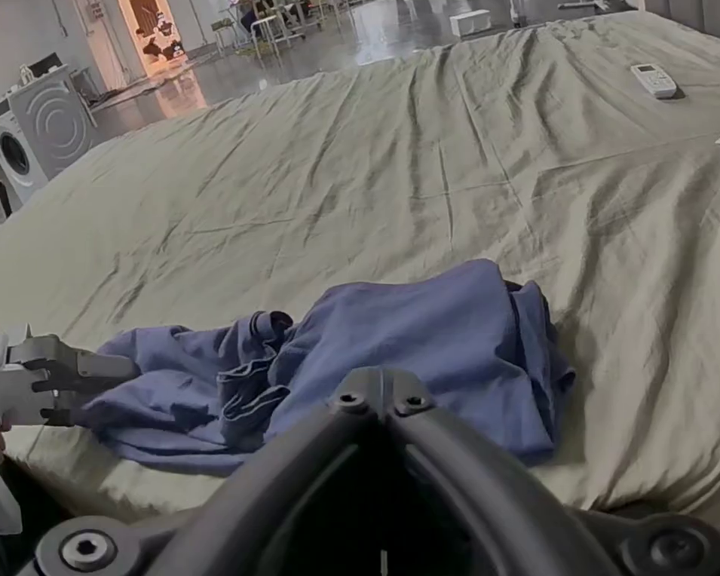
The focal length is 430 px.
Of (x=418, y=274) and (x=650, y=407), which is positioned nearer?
(x=650, y=407)

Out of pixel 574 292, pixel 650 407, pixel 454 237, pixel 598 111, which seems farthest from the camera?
pixel 598 111

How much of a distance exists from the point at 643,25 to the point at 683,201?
2.500ft

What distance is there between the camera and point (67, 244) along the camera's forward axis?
0.717m

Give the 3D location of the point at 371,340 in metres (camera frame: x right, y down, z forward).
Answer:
(0.008, 0.036, 0.297)

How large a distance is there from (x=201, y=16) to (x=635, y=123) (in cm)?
758.6

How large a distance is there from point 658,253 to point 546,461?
0.710 ft

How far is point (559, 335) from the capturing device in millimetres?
314

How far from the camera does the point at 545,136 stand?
523 mm

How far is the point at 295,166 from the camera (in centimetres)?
67.2

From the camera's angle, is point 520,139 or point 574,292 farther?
point 520,139

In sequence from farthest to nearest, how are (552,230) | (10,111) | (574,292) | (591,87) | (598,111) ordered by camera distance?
(10,111)
(591,87)
(598,111)
(552,230)
(574,292)

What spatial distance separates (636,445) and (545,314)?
114 millimetres

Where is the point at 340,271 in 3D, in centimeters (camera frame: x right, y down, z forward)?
(-2.0, -1.7, 44.8)

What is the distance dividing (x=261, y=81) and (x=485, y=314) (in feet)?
13.711

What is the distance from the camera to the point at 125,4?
5.791 meters

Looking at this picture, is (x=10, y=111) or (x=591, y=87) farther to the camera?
(x=10, y=111)

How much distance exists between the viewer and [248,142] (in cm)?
83.3

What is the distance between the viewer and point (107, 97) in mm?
6209

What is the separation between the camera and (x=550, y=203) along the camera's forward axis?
0.426 m

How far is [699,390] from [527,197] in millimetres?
283

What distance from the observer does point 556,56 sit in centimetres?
74.2

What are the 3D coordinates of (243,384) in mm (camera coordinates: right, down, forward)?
(-91, 78, 329)
